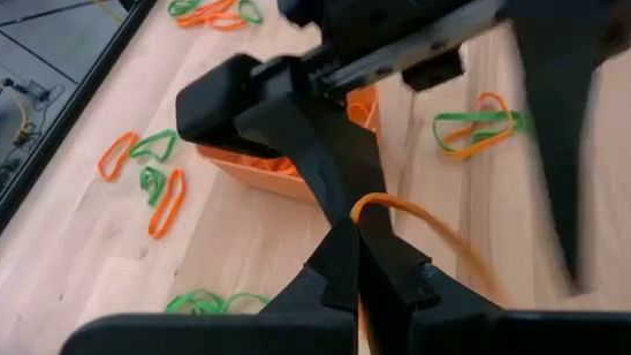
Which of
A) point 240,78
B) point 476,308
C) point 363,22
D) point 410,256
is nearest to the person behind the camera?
point 476,308

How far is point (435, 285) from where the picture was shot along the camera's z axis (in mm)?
65

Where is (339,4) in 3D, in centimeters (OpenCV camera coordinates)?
(0.7, -5.4, 11.5)

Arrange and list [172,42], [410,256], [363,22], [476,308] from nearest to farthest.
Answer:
[476,308] < [410,256] < [363,22] < [172,42]

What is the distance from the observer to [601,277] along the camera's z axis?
0.22 meters

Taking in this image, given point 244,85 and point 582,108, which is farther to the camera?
point 244,85

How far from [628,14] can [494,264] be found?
0.19 metres

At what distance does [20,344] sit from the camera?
0.36 metres

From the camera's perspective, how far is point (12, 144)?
2.43 m

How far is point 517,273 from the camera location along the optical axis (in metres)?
0.24

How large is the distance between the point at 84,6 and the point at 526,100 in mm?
4120

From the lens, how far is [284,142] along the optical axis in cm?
13.3

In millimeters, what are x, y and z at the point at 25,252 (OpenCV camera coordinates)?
(-334, 87, 429)

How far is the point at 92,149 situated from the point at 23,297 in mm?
193

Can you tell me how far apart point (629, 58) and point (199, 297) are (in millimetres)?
397

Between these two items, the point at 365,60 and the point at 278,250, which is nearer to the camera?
the point at 365,60

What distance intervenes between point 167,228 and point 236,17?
326mm

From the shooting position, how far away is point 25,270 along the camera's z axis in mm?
413

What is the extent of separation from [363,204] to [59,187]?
1.601 ft

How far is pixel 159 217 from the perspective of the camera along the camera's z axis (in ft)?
1.25

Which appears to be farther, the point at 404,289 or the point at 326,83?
the point at 326,83

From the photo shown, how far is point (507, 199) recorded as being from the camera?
266 millimetres

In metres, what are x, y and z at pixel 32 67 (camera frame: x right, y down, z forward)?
(-2.276, -0.886, 2.970)
